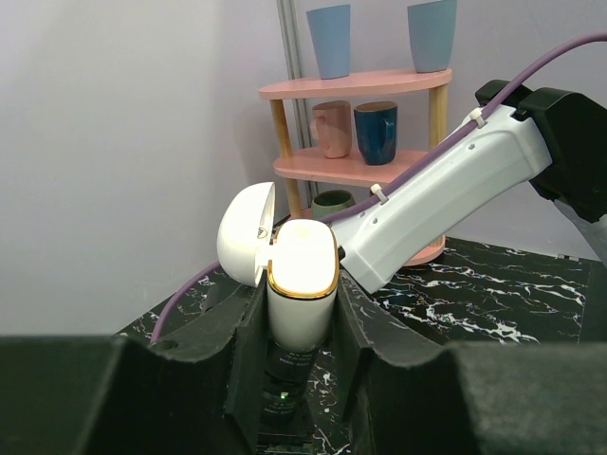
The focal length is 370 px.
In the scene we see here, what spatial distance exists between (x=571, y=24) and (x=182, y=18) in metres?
0.684

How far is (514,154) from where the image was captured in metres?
0.276

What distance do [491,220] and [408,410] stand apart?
880 millimetres

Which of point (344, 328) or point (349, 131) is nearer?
point (344, 328)

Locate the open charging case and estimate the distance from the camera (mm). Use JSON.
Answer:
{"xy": [303, 270], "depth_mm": 117}

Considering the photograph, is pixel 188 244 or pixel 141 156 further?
pixel 188 244

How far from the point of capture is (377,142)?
0.719 meters

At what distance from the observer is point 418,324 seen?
2.023 ft

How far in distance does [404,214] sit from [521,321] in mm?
426

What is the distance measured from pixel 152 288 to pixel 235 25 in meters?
0.592

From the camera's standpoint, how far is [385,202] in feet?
1.010

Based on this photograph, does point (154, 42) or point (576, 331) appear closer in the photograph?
point (576, 331)

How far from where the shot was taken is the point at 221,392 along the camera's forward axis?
0.057 m

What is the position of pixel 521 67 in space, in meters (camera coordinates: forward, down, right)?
(0.672, -0.300, 0.397)

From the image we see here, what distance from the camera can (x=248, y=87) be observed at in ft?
2.839

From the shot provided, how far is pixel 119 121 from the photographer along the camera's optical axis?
64.4cm

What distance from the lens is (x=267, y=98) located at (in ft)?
2.451

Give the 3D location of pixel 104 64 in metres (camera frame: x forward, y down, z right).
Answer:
(0.607, -0.276, -0.332)
